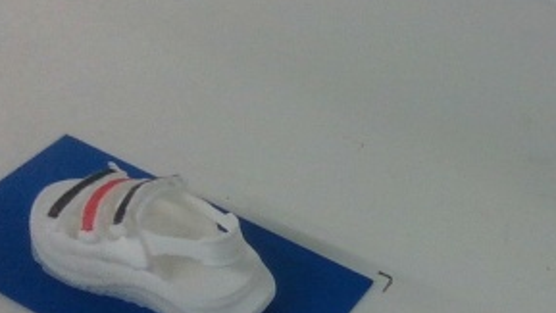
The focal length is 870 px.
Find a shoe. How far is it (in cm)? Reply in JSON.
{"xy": [135, 242], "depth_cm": 36.8}
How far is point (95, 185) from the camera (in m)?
0.392
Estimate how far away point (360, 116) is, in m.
0.523
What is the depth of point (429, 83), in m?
0.551
